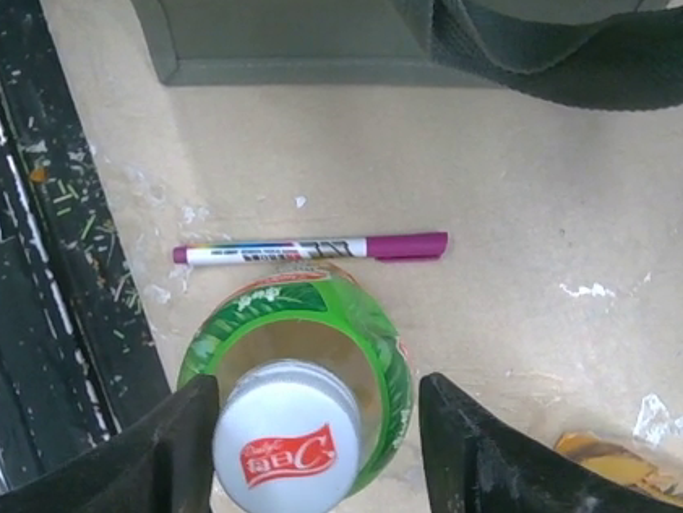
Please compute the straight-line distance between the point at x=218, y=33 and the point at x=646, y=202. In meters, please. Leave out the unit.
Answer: 0.235
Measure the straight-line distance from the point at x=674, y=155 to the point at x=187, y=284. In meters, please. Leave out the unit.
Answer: 0.267
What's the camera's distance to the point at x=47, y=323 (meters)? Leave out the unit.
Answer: 0.331
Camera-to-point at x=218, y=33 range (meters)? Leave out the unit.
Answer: 0.303
